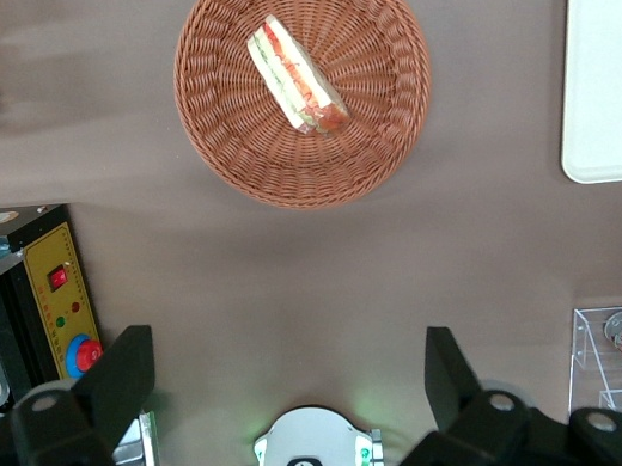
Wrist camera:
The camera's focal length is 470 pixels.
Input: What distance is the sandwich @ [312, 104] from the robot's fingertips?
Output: 32.7 centimeters
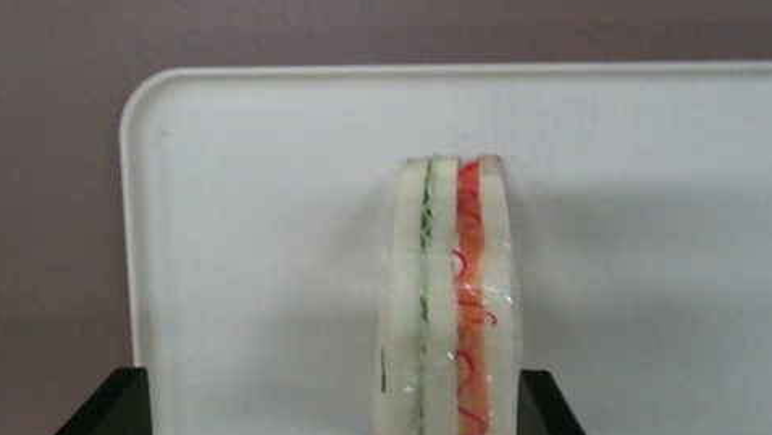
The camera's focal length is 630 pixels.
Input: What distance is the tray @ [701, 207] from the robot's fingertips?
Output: 22.2 centimeters
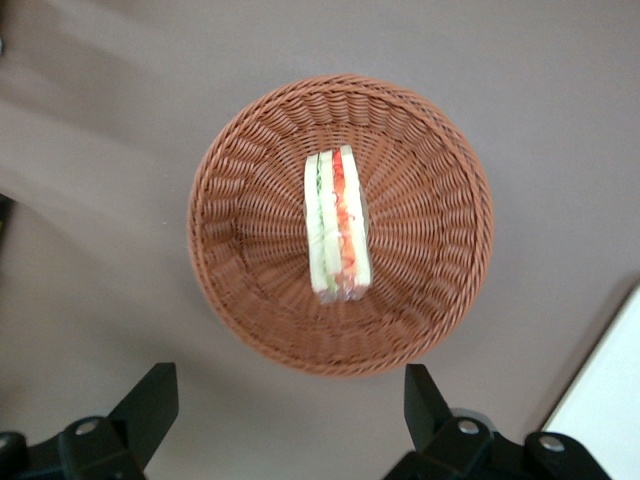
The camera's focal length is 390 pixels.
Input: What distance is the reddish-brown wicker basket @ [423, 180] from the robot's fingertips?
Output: 28.5 centimeters
